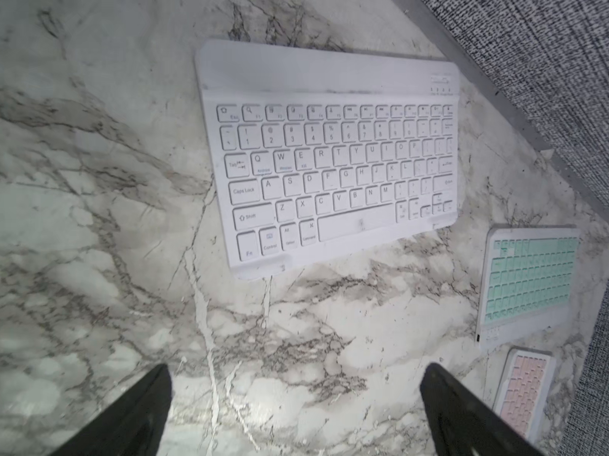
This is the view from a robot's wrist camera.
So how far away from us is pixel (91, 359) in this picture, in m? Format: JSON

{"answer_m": 0.147}

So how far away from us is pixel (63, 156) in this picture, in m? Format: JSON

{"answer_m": 0.134}

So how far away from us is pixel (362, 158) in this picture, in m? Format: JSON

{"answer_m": 0.225}

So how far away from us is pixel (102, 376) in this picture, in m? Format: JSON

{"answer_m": 0.151}

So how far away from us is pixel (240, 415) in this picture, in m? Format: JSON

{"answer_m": 0.196}

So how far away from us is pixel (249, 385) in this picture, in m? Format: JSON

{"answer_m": 0.197}

